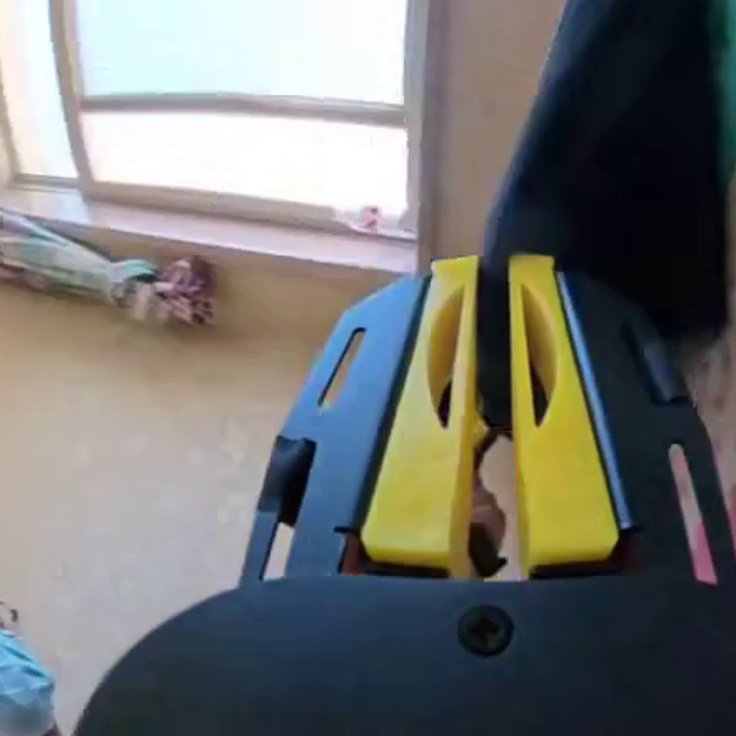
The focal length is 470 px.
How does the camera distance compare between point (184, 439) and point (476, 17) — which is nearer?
point (476, 17)

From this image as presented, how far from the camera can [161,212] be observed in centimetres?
159.2

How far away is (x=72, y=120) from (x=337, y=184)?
1151 mm

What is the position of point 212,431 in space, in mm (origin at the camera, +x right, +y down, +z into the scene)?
(-447, 188, 1340)

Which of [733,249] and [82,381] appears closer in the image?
[733,249]

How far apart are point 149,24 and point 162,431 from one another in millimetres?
1259

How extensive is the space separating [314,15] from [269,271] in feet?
2.503

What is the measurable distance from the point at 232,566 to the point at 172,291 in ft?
2.755

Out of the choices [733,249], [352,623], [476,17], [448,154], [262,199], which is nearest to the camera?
[352,623]

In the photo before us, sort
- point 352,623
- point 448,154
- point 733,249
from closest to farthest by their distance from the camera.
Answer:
1. point 352,623
2. point 733,249
3. point 448,154

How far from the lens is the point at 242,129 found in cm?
135.5

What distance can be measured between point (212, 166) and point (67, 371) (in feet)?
2.848

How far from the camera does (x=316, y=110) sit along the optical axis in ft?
4.059

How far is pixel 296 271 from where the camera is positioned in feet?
4.598

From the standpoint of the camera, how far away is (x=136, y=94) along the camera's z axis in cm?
137.5

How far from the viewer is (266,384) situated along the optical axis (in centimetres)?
145.5

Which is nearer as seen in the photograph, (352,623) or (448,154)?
(352,623)

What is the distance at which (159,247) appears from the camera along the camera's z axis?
1.504 metres

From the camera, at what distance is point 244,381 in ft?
4.809

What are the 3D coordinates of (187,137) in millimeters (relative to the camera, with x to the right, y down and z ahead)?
(-651, -742, 1435)

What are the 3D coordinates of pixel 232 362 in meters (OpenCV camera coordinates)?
(-0.439, -0.007, 1.520)

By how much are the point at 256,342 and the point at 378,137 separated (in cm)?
77.5

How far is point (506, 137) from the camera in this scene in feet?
3.135
